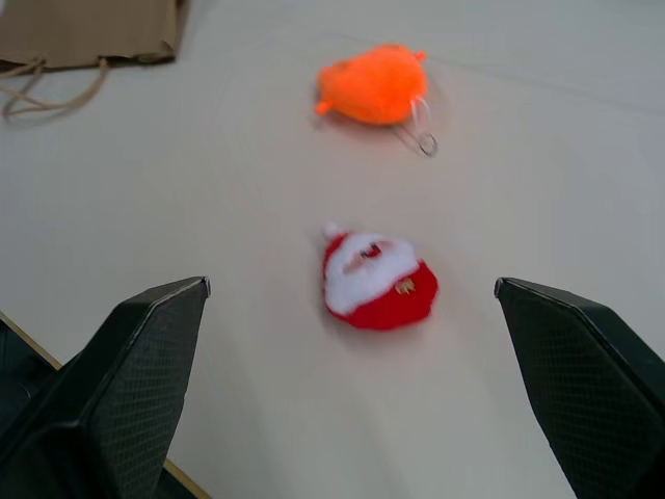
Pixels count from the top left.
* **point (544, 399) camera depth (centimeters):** 8.1
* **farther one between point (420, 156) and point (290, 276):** point (420, 156)
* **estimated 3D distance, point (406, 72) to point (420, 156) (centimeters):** 6.2
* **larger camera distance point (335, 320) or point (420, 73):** point (420, 73)
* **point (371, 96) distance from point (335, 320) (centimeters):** 17.0
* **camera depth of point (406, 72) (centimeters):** 30.0
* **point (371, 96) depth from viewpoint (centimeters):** 30.3
